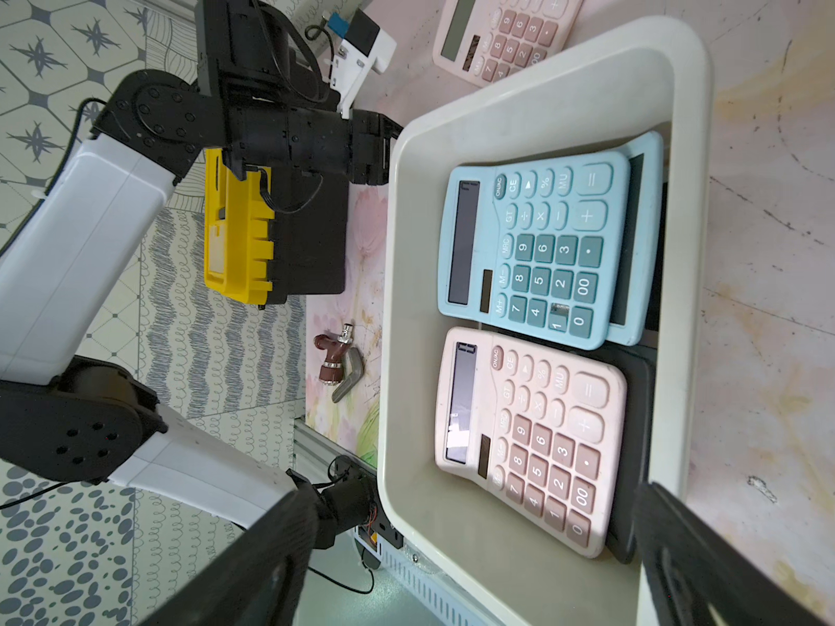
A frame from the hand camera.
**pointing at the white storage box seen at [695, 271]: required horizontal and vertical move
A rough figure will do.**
Right 9 cm, up 4 cm

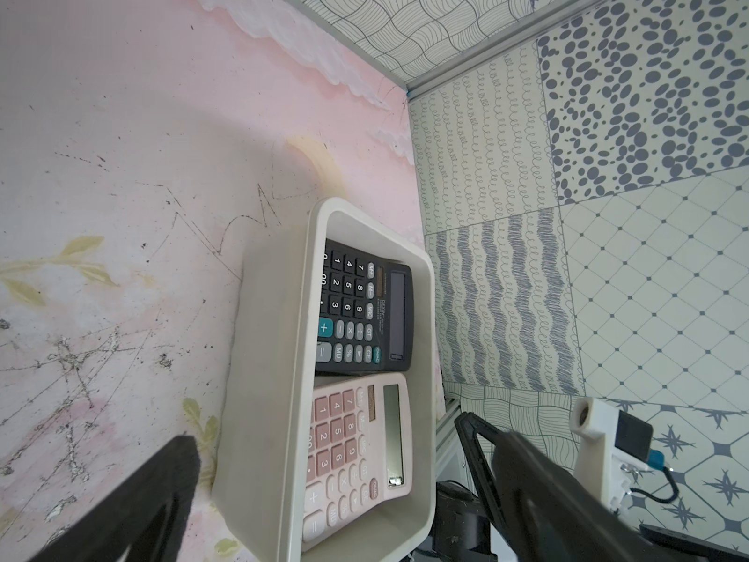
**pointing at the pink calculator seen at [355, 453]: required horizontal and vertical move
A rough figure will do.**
Right 1 cm, down 20 cm

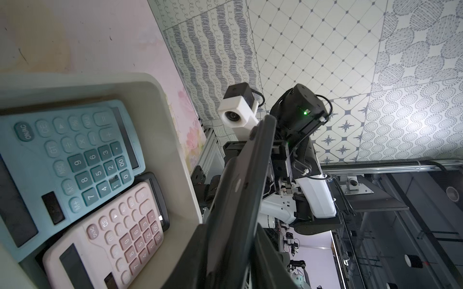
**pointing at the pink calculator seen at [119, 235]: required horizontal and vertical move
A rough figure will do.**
Left 16 cm, down 13 cm

